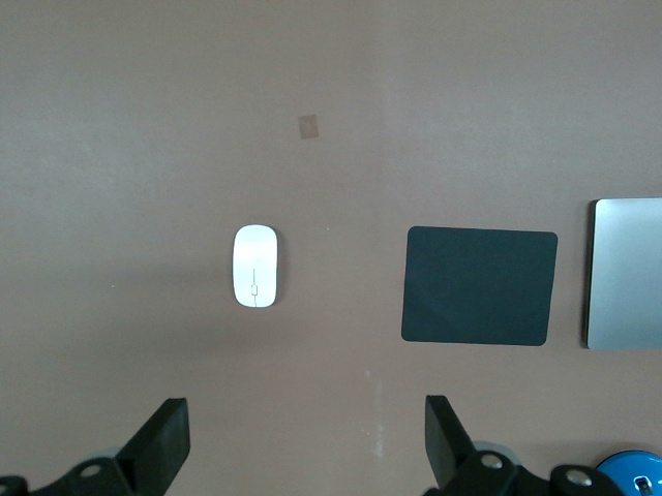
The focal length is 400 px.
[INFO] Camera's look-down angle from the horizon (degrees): 83 degrees
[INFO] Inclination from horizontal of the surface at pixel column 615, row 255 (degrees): 1 degree
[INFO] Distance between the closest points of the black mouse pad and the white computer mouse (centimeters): 17 centimeters
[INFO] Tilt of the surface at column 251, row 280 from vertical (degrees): 87 degrees
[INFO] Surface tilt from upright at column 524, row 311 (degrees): 90 degrees
